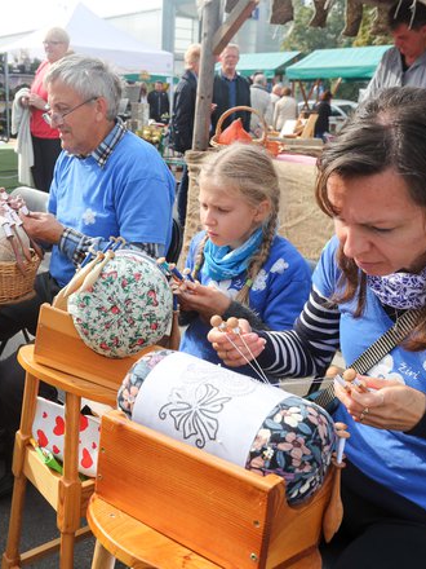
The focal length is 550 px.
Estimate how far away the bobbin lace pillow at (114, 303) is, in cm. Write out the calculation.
Edge pixels: (120, 248), (120, 358)
True size ≈ 26.8 cm
Size in the image = 358 - 248 = 110 px
Depth = focal length × true size / size in the image = 550 × 26.8 / 110 = 134.0 cm
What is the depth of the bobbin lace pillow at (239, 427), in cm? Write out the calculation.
Edge pixels: (133, 364), (329, 468)
True size ≈ 39.0 cm
Size in the image = √((329 - 133)² + (468 - 364)²) = 222 px
Depth = focal length × true size / size in the image = 550 × 39.0 / 222 = 96.6 cm
